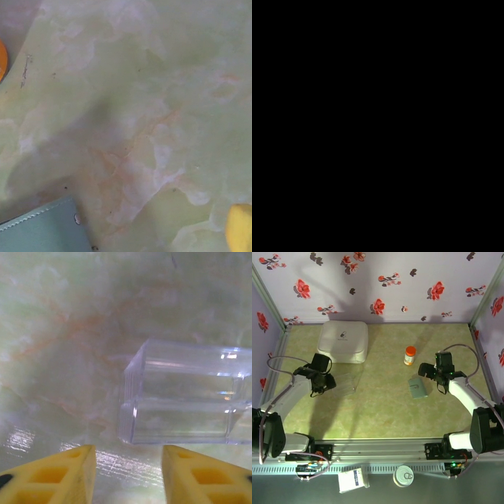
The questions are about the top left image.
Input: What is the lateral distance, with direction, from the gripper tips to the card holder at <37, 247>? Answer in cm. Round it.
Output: 3 centimetres to the left
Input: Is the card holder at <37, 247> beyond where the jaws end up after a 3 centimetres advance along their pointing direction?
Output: Yes
